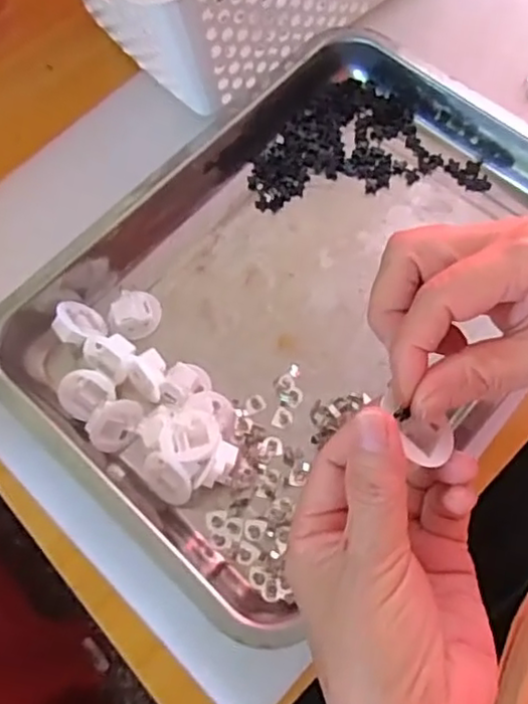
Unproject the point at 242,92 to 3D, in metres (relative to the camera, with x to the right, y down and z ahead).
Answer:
(-0.013, -0.205, 0.501)

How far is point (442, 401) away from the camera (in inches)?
9.36

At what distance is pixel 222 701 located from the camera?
36.8 centimetres

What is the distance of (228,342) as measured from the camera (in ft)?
1.457

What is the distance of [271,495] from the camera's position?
0.401 m

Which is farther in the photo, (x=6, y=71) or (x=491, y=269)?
(x=6, y=71)

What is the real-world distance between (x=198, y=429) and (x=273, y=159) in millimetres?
213

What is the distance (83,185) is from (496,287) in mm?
373

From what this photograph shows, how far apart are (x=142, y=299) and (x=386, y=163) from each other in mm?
202

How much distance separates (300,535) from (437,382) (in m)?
0.089

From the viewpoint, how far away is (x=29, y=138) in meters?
0.630

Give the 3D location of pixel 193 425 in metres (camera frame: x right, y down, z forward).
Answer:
(-0.039, 0.041, 0.402)

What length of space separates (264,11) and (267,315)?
216 mm

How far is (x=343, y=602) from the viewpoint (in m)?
0.244

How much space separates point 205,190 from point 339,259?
0.396 ft

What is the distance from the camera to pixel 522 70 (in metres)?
0.484

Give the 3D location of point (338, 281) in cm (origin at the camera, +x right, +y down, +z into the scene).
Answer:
(5.5, -5.2, 44.7)

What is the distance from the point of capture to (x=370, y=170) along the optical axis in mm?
474

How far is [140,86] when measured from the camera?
53.5 centimetres
